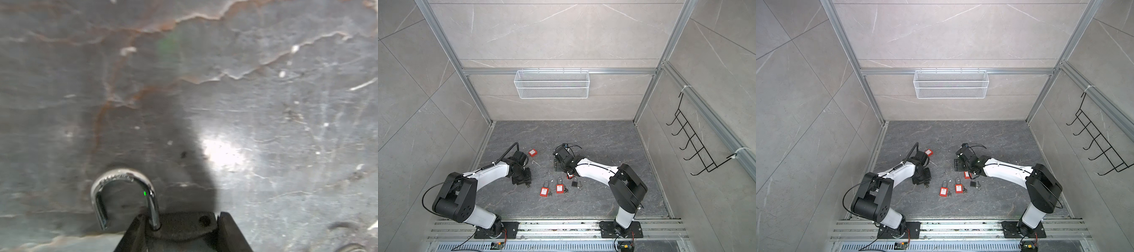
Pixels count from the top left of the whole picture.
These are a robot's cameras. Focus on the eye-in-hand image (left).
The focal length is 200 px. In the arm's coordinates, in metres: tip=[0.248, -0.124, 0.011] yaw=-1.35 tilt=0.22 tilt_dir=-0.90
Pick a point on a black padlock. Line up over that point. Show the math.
Black padlock: at (183, 250)
Spot straight below the gripper: (180, 229)
Offset right in the picture ~ 0.000 m
Offset up in the picture ~ -0.001 m
Picture right, in the arm's axes = (cos(yaw), sin(yaw)) = (cos(-1.35), sin(-1.35)) = (0.219, -0.976)
Picture up, in the arm's axes = (-sin(yaw), cos(yaw)) = (0.976, 0.219)
Move = offset right * picture right + offset up * picture up = 0.000 * (0.219, -0.976) + (-0.001) * (0.976, 0.219) = (-0.001, 0.000) m
Goal = tip + move = (0.248, -0.124) + (-0.001, 0.000) = (0.247, -0.124) m
Distance to move = sqrt((-0.001)**2 + 0.000**2) = 0.001 m
Lined up to begin with (within 0.02 m)? 0.001 < 0.02, so yes
